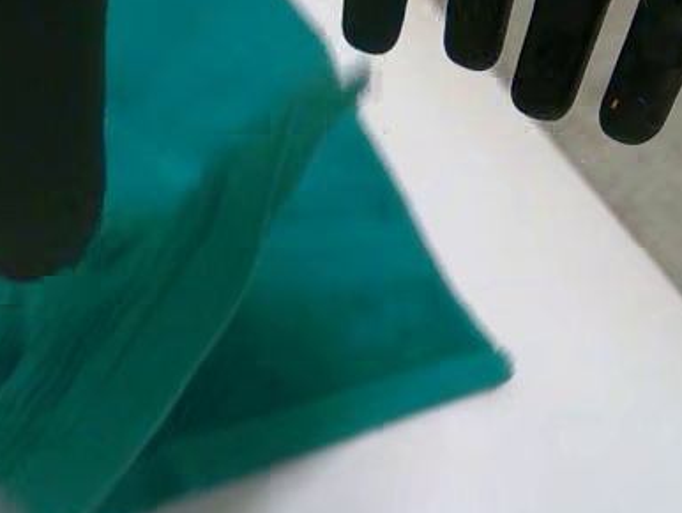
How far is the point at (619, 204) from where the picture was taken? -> Maybe 670 mm.
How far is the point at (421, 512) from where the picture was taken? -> Maybe 281 mm.
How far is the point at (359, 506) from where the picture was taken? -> Maybe 265 mm.
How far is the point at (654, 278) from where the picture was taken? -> Maybe 638 mm.
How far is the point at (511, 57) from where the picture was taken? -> Maybe 693 mm.
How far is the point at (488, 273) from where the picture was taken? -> Maybe 449 mm.
